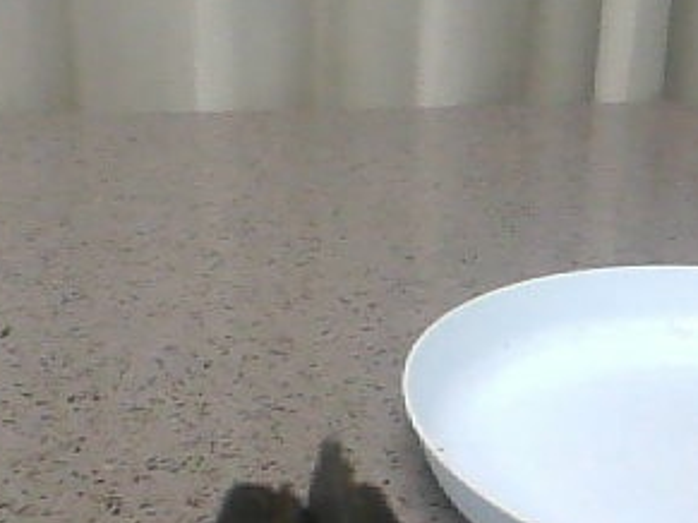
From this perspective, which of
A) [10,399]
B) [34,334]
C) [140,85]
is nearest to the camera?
[10,399]

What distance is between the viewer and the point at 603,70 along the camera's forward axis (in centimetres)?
72.4

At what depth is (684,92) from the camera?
0.739m

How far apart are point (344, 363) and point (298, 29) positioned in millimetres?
377

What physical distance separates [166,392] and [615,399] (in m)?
0.134

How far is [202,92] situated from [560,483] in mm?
453

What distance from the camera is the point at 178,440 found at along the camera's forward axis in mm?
324

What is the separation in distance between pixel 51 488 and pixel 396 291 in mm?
169

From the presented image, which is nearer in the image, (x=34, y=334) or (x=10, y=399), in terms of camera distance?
(x=10, y=399)

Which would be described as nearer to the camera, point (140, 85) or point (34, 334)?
point (34, 334)

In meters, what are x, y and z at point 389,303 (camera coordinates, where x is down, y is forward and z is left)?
(0.015, 0.421, -0.015)

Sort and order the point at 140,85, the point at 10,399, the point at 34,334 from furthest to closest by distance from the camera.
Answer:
the point at 140,85, the point at 34,334, the point at 10,399

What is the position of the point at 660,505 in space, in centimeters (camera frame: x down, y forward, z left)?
(6.1, 29.4, -7.7)

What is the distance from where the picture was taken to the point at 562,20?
72.2 cm

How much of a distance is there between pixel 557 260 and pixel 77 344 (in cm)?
19.1

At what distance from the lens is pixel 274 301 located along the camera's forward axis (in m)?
0.422

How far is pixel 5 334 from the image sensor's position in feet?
1.280

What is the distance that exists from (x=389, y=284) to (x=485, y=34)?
0.316 meters

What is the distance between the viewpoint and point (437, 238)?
488mm

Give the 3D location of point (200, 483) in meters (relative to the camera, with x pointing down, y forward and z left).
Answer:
(0.058, 0.302, 0.039)

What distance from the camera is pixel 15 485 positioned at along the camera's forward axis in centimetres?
30.0

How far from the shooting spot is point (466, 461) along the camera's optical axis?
312 mm
